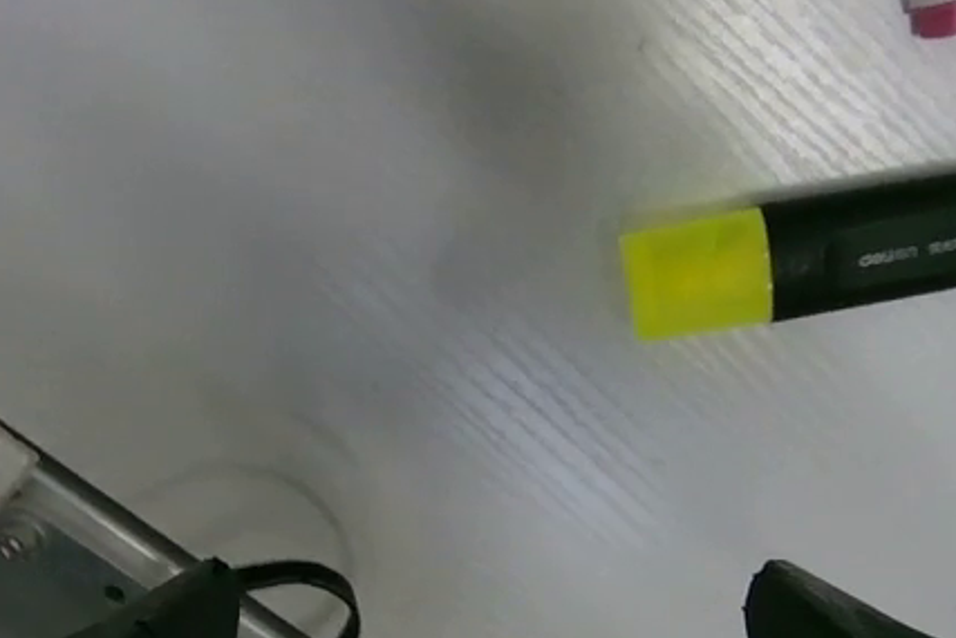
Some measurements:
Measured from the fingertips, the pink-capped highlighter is 14.6 cm away.
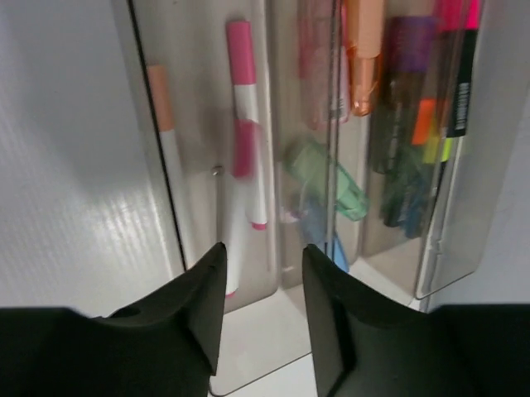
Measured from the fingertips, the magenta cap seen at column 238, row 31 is 11.1 cm away.
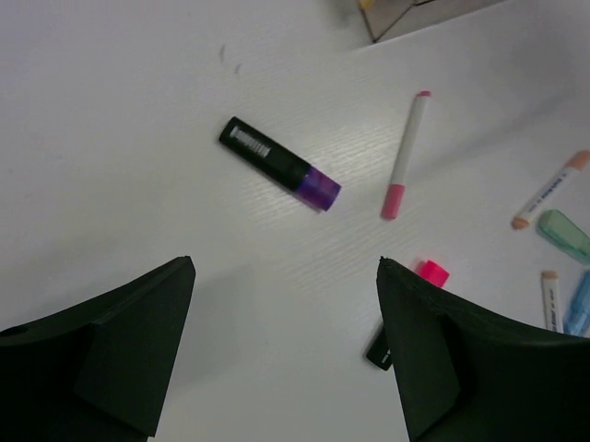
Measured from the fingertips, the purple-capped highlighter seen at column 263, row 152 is 15.4 cm away.
